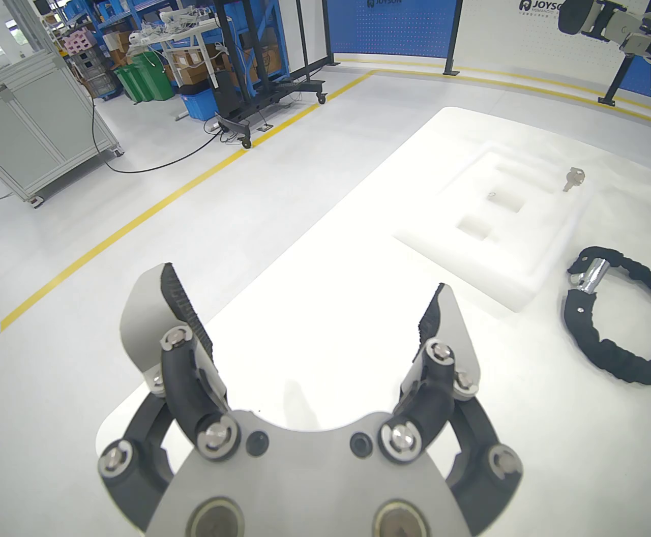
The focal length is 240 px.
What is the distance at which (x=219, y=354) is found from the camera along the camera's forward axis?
0.297 m

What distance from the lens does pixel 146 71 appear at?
9.908 feet

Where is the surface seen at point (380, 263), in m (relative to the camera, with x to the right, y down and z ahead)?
(0.104, -0.014, 0.364)

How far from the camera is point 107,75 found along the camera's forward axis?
370.3 cm

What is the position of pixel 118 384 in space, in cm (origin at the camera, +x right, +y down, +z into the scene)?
(-77.8, 45.1, 94.2)

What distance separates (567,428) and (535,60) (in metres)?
3.329

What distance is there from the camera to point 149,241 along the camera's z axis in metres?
1.444

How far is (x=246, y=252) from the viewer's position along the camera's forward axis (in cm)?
127.6

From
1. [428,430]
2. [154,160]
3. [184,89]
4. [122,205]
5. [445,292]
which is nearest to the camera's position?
[428,430]

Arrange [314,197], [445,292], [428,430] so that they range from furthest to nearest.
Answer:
1. [314,197]
2. [445,292]
3. [428,430]

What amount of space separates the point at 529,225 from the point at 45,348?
1.829m

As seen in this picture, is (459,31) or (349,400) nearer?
(349,400)

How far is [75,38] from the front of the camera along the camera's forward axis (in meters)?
3.112

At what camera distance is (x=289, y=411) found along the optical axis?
25.7cm

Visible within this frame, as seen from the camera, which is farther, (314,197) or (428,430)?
(314,197)

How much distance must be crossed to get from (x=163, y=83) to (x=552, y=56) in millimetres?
4489

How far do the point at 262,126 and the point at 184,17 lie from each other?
1.062m

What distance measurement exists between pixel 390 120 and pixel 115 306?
2325 mm

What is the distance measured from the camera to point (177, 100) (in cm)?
324.8

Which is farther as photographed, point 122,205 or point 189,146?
point 189,146

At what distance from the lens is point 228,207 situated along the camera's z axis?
154.1 centimetres

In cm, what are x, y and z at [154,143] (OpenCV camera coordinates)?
(-158.9, -132.1, 239.4)

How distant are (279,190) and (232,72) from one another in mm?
1570
